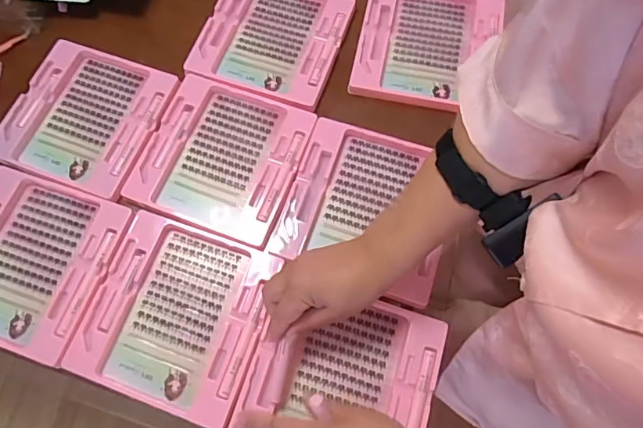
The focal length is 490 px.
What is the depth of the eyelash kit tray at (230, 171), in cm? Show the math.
Edge pixels: (152, 133), (290, 185)
Physical size ≈ 18.7 cm
Size in the image = √((290 - 152)² + (185 - 133)²) = 147 px
Depth = focal length · physical size / size in the image = 490 · 18.7 / 147 = 62.3 cm
